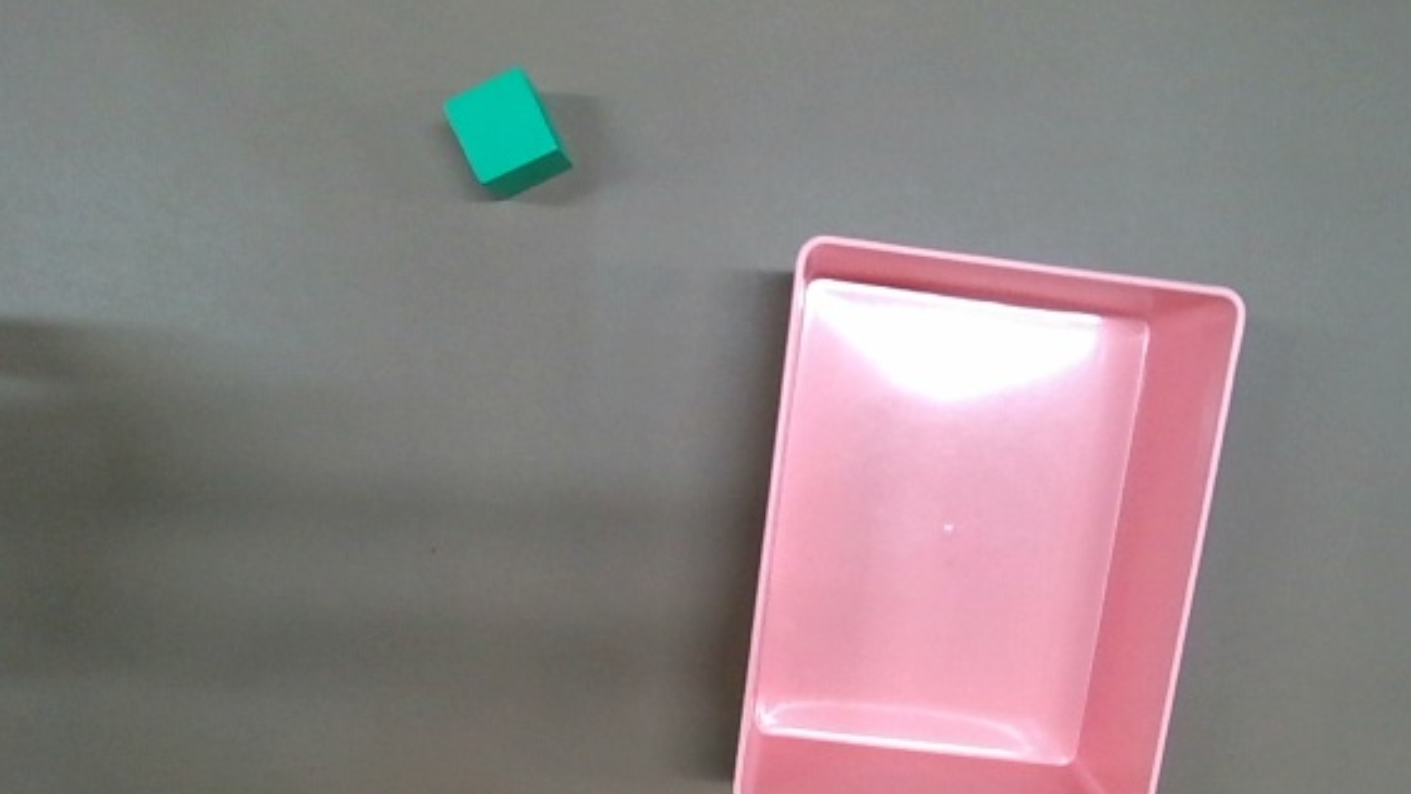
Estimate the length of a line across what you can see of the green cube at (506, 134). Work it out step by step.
True span ≈ 5.1 cm
Opposite edges: (466, 154), (548, 115)
Apparent span = √((548 - 466)² + (154 - 115)²) = 91 px
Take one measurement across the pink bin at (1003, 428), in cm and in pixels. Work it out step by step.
True span ≈ 25.5 cm
Opposite edges: (768, 522), (1194, 576)
Apparent span = √((1194 - 768)² + (576 - 522)²) = 429 px
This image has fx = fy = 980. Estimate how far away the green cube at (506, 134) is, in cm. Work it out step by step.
Distance = focal length · true span / apparent span = 980 · 5.1 / 91 = 54.9 cm
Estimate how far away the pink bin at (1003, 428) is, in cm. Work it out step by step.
Distance = focal length · true span / apparent span = 980 · 25.5 / 429 = 58.3 cm
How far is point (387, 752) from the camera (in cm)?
64.6
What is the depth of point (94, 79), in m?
0.576
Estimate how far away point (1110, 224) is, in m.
0.602
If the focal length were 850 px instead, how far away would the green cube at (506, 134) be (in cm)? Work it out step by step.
Distance = focal length · true span / apparent span = 850 · 5.1 / 91 = 47.6 cm
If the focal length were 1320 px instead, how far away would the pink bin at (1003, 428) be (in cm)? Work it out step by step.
Distance = focal length · true span / apparent span = 1320 · 25.5 / 429 = 78.5 cm
